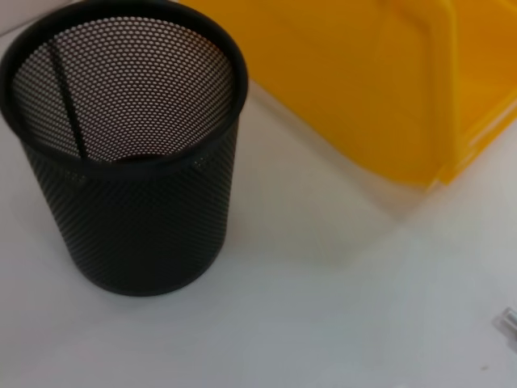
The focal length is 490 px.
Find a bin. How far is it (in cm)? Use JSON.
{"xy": [123, 93], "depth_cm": 22.2}
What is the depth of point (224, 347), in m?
0.22
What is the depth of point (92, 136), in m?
0.23
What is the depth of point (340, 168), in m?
0.29
